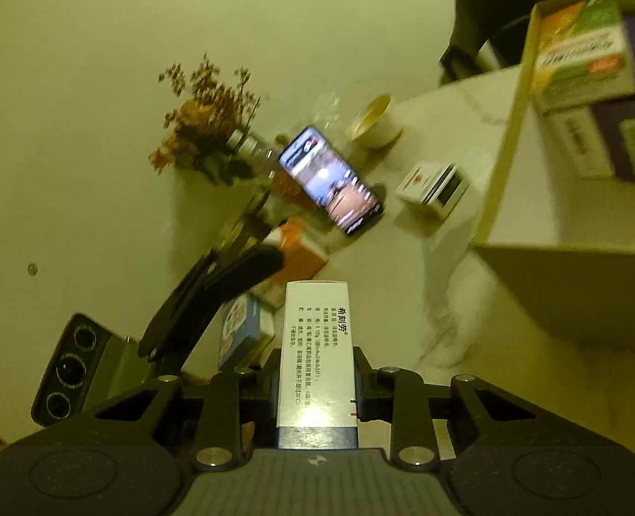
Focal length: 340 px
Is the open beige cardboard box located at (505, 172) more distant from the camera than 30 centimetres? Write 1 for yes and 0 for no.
0

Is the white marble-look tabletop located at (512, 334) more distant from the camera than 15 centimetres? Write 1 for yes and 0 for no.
1

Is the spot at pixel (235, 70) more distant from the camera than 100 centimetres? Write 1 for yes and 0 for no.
0

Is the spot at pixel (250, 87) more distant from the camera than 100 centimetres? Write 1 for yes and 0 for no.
0

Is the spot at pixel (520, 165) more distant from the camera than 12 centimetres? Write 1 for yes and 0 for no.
1

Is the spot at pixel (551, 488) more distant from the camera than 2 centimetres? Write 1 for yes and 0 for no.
1

